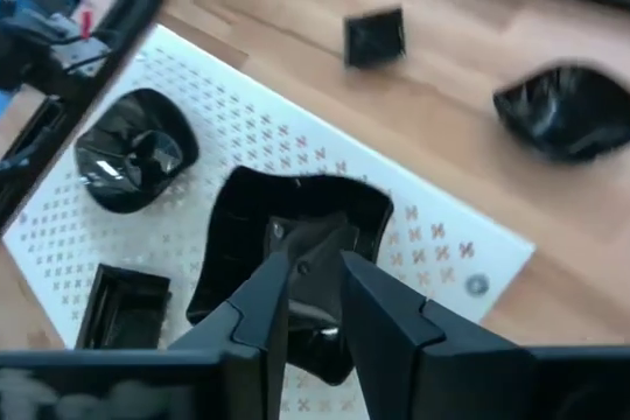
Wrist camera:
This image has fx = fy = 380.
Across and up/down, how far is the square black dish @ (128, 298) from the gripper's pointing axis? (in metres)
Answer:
0.111 m left and 0.083 m down
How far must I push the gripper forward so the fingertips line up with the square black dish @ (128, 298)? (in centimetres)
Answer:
11.0 cm
